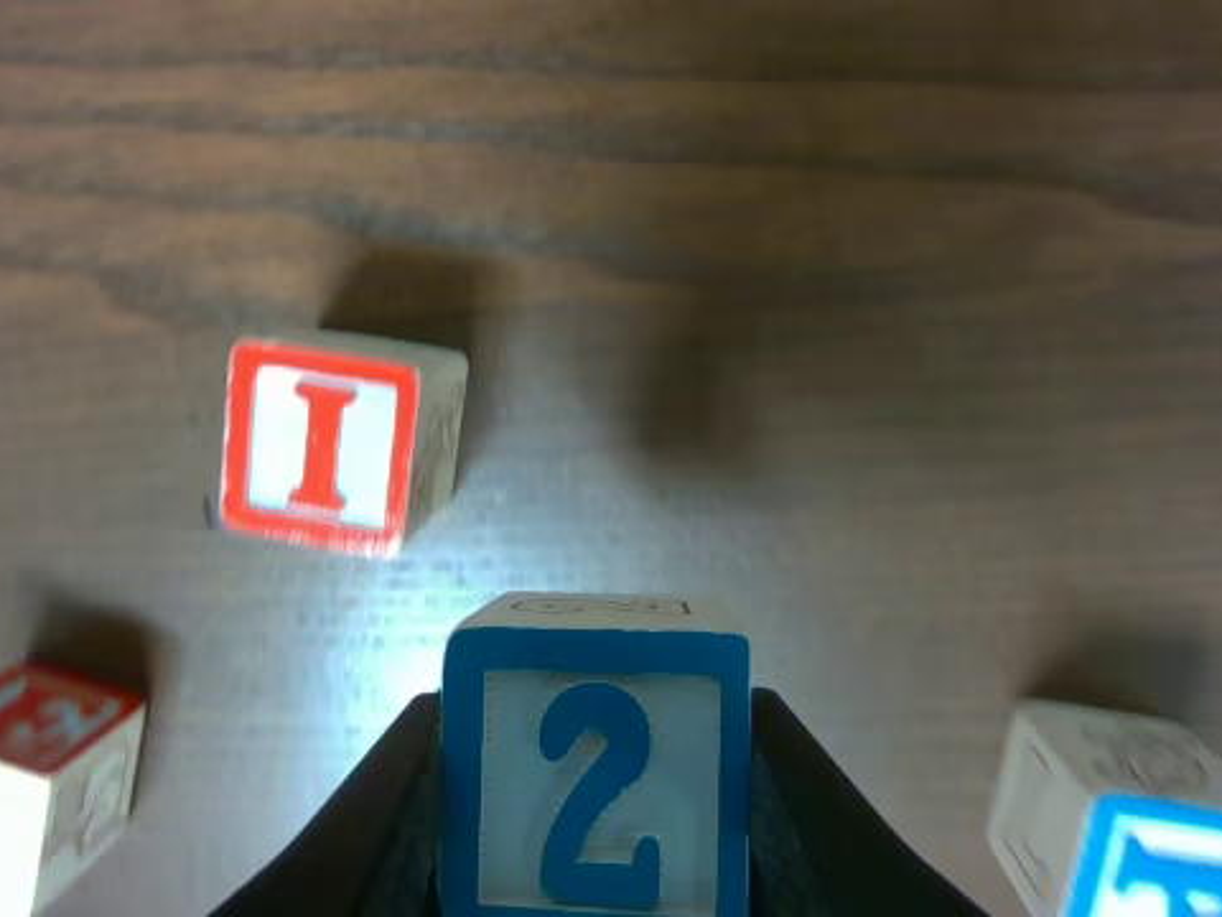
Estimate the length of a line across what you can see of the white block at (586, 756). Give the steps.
Physical size ≈ 2.9 cm
Edges: (444, 753), (747, 761)
Size in the image = √((747 − 444)² + (761 − 753)²) = 303 px
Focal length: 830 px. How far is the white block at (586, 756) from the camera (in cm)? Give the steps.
Depth = focal length × physical size ÷ size in the image = 830 × 2.9 ÷ 303 = 7.9 cm
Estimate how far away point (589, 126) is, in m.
0.142
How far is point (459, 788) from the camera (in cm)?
7.9
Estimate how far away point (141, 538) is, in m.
0.164
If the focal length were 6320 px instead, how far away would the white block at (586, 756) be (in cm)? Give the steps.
Depth = focal length × physical size ÷ size in the image = 6320 × 2.9 ÷ 303 = 60.5 cm
